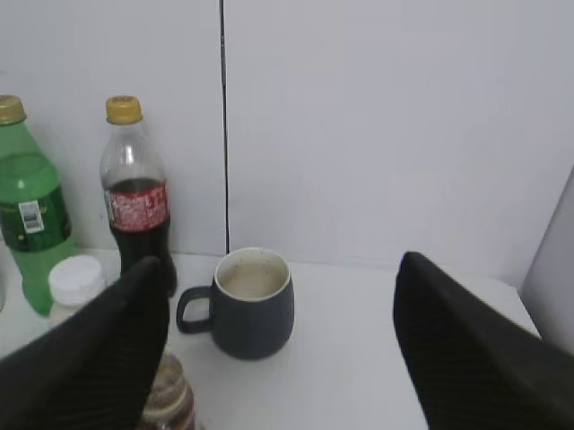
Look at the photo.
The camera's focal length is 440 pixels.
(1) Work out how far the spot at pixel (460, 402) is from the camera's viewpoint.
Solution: I'd estimate 3.3 inches.
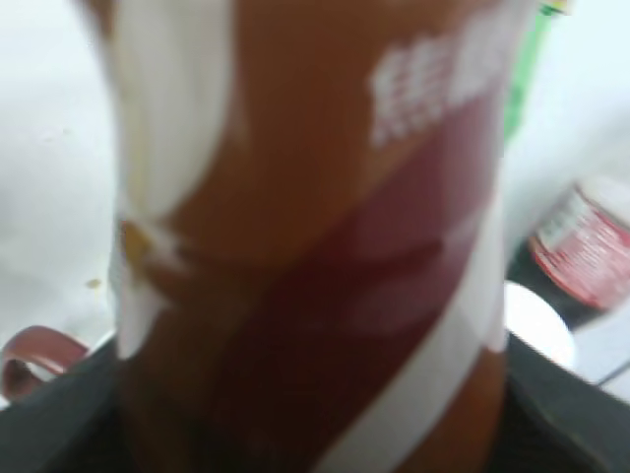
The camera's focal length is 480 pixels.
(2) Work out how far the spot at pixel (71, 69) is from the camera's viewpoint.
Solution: I'd estimate 16.0 inches.
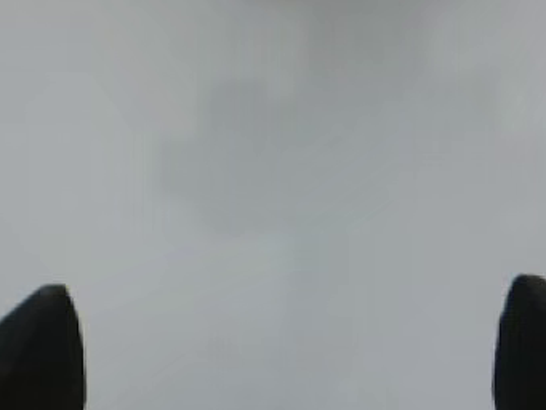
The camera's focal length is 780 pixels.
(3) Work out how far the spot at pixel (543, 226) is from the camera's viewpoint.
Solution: I'd estimate 11.5 inches.
